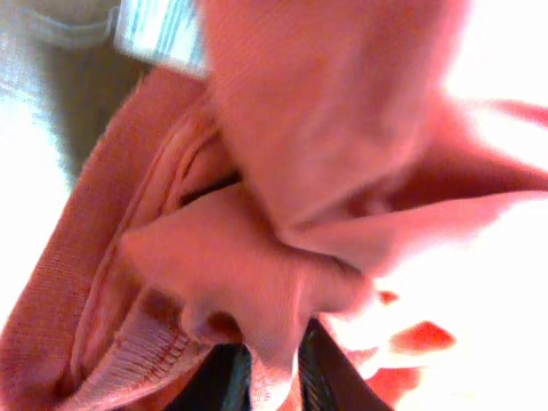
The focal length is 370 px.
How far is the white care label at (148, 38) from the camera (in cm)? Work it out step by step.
Actual size: about 2.0 cm
Opposite edges: (115, 38), (201, 38)
Size in pixels = 201 - 115 = 86 px
Distance = focal length * actual size / size in pixels = 370 * 2.0 / 86 = 8.6 cm
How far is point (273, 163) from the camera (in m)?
0.10
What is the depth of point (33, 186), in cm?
9.5
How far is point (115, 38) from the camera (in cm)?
8.8
